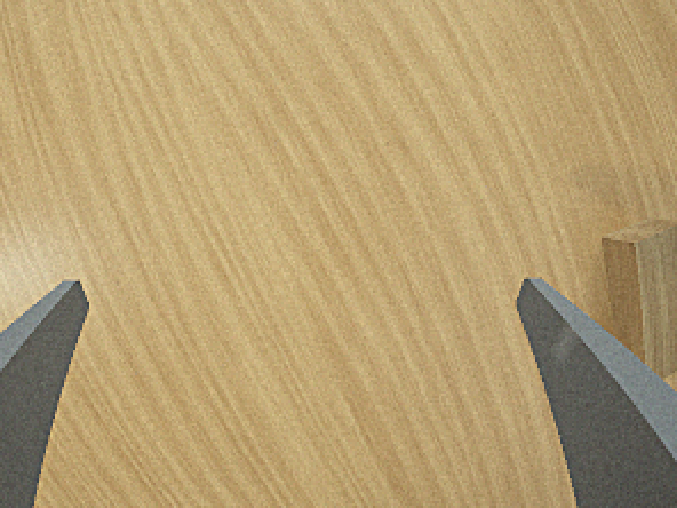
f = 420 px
Robot, how far forward along the gripper's axis is the block from your fingertips? 62 mm.
how far left-right is the surface at <158, 504> relative to the hand Left: 112 mm.
distance left right from fingers to the block? Right: 197 mm.
Find: distance between gripper tips and the surface at <499, 78>. 193 mm.
